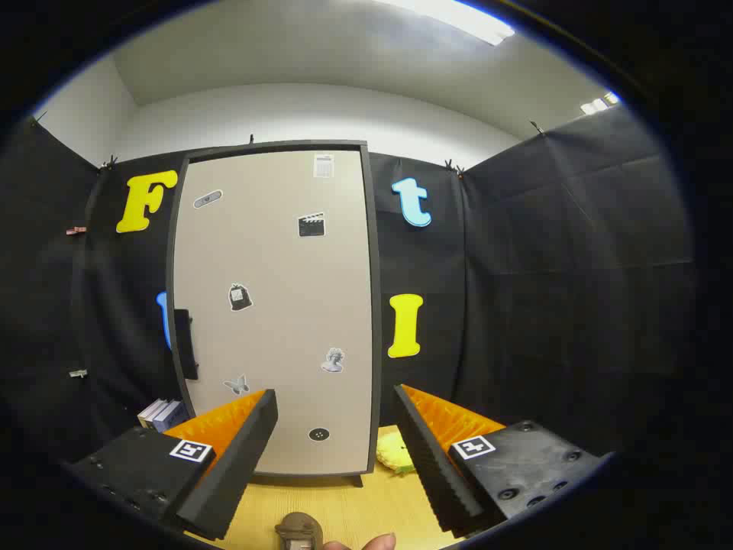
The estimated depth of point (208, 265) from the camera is 37.4 cm.
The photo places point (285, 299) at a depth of 39.7 cm.
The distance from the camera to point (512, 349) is 91.1 cm.
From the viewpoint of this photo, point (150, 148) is 76.4 cm away.
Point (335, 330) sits 40.9 cm from the camera.
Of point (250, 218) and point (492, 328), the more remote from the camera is point (492, 328).
